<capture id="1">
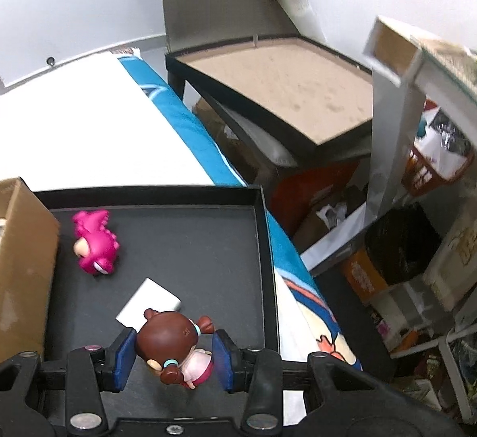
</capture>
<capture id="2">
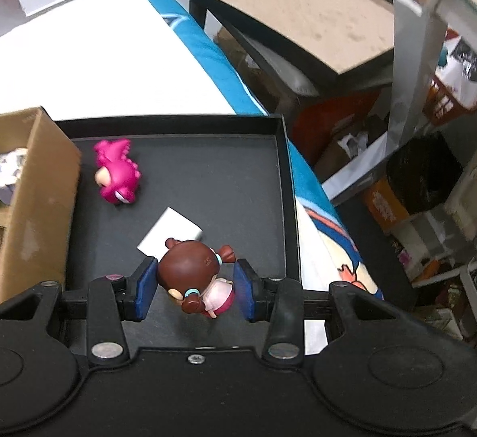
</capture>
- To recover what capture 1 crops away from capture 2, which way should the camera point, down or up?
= down
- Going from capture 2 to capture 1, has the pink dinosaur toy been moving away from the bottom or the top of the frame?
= the top
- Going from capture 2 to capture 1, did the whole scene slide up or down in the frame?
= down
